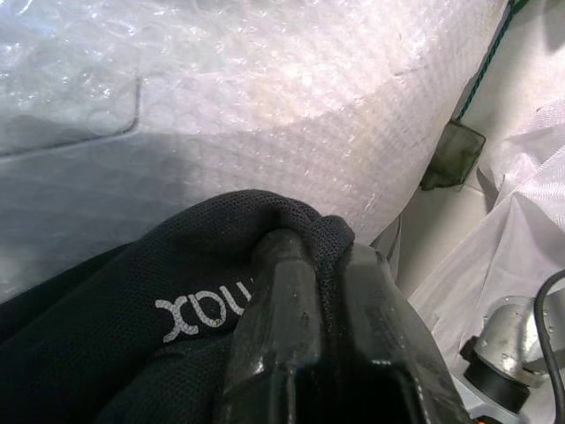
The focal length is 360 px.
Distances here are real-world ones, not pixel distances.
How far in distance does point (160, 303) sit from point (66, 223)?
3.8cm

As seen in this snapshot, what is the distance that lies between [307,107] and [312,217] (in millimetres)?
64

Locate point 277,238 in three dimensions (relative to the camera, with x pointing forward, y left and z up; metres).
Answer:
(0.093, 0.003, -0.007)

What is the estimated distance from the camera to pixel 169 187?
0.113m

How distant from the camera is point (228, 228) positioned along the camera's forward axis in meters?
0.095

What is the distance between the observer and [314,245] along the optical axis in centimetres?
8.6

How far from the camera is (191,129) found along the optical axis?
0.357 feet

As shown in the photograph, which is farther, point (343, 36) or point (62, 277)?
point (343, 36)

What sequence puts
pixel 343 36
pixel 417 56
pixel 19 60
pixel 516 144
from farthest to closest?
pixel 516 144 > pixel 417 56 > pixel 343 36 > pixel 19 60

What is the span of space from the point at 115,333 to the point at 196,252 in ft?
0.088

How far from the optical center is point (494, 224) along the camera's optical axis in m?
0.437

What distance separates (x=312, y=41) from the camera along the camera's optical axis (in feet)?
0.408

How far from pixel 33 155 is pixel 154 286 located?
0.043 m

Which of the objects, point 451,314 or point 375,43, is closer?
point 375,43

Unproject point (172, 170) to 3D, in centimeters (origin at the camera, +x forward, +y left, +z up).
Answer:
(11.1, 3.6, 1.3)

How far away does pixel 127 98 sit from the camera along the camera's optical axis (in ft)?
0.296

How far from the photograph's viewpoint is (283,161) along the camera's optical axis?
0.147 meters

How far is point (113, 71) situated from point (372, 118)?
13.0cm

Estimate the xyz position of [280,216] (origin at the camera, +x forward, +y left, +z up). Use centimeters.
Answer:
(9.6, 0.2, -0.2)

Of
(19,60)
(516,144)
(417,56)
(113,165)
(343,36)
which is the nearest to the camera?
(19,60)

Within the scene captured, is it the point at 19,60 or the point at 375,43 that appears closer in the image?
the point at 19,60

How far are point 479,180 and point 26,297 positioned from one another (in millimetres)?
538

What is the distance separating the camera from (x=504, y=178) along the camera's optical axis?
1.525 ft
